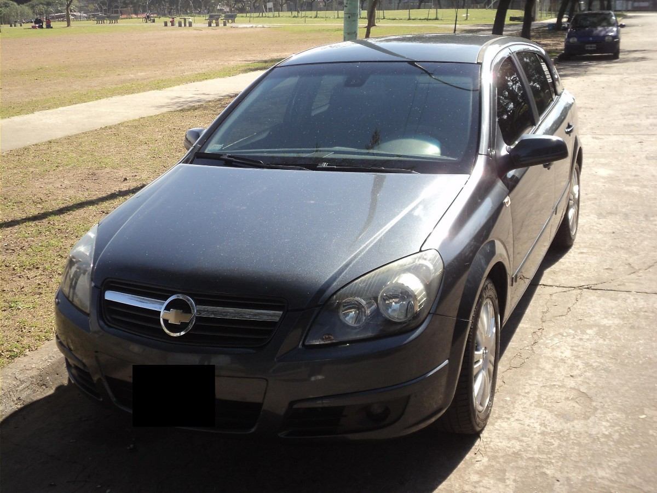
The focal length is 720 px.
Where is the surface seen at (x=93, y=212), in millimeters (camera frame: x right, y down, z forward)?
(-2256, -329, 6898)

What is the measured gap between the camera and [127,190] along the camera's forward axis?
769cm

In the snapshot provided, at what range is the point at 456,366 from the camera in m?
2.86

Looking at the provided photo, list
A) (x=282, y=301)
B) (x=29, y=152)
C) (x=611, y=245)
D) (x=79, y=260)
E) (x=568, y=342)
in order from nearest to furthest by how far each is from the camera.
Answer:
1. (x=282, y=301)
2. (x=79, y=260)
3. (x=568, y=342)
4. (x=611, y=245)
5. (x=29, y=152)

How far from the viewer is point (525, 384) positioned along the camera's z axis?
12.4ft

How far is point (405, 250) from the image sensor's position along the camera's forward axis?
2842mm

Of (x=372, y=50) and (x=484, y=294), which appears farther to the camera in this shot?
(x=372, y=50)

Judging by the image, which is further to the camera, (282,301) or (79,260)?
(79,260)

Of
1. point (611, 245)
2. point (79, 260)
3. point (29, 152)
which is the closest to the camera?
point (79, 260)

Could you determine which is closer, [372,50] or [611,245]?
[372,50]

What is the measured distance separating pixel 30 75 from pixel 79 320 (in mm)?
24113

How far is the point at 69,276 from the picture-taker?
10.7 ft

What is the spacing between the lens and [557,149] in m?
3.69

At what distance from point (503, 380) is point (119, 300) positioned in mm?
2065

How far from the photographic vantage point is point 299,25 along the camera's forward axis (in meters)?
72.8

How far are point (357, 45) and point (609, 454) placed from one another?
297 centimetres

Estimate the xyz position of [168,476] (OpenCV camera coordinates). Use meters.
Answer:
(-0.69, 0.99, 3.09)

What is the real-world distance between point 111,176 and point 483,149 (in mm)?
5888

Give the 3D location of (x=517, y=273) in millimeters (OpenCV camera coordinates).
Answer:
(998, 141, 3797)

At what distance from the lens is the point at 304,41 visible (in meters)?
41.3

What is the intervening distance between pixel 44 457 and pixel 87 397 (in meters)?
0.45

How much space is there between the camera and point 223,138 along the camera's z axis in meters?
4.22

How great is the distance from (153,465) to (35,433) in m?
0.74
